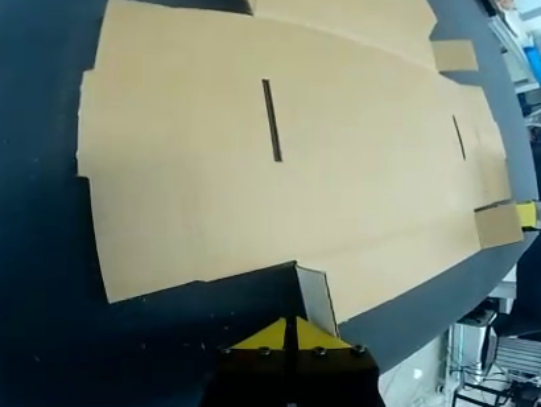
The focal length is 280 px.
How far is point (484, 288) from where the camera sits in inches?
8.64

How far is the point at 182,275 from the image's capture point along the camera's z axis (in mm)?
106

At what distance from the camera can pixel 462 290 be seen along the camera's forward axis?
0.641 ft

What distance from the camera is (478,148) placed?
0.769ft

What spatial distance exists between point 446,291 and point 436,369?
1.696 meters

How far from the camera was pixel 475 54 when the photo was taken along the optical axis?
0.304 metres

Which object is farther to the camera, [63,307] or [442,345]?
[442,345]

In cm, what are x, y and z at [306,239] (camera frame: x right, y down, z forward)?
(1.8, 1.8, 13.3)

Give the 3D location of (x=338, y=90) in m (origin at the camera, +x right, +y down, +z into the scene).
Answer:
(0.040, -0.068, 0.154)

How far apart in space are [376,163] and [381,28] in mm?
131

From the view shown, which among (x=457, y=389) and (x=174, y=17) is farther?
(x=457, y=389)

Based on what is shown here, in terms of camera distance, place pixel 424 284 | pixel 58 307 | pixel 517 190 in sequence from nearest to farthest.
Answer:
1. pixel 58 307
2. pixel 424 284
3. pixel 517 190

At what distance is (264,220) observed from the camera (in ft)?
0.409

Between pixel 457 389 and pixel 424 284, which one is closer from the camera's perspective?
pixel 424 284

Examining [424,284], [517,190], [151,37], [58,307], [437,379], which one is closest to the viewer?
[58,307]

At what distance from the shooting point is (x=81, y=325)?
0.085m

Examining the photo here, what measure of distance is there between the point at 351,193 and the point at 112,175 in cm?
11.9

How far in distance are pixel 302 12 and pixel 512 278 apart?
49.10 inches

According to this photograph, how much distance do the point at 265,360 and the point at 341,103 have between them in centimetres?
13.9

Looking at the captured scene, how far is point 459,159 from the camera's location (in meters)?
0.211

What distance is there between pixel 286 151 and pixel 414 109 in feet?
0.417

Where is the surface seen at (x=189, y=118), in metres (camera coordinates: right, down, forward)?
(-0.036, -0.038, 0.115)

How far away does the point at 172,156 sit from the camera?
11.0 cm
